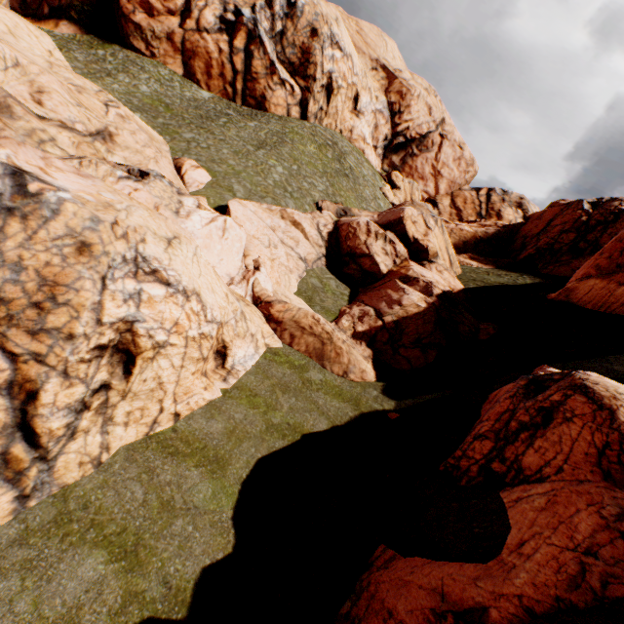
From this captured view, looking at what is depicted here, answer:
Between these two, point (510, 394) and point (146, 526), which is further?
point (510, 394)

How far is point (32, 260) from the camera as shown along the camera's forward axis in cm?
779

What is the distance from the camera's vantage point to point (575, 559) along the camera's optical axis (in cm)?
591

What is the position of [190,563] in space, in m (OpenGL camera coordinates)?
(-3.25, -6.72, -8.35)

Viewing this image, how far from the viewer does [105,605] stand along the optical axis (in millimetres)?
7293

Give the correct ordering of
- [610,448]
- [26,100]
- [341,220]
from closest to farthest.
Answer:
1. [610,448]
2. [26,100]
3. [341,220]

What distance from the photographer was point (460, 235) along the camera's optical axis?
4150cm

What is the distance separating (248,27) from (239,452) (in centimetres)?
4572

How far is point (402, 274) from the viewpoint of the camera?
23.4 meters

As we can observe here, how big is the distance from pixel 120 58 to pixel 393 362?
42929mm

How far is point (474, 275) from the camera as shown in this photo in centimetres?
3206

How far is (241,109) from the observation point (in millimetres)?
39219

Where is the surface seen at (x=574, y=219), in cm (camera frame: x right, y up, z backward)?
(3021, 1059, -3588)

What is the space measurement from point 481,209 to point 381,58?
3449cm

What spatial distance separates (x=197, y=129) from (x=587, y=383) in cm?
3479

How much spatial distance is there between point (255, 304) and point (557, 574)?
49.1ft

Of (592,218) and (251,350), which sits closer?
(251,350)

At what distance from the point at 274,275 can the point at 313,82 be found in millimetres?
35760

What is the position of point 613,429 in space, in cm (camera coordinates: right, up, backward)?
(714, -278, -738)

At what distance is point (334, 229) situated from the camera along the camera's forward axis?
2675 cm

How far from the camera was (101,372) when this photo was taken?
8.74 meters

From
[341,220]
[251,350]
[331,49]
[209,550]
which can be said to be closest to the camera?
[209,550]

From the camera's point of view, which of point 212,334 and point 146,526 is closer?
point 146,526
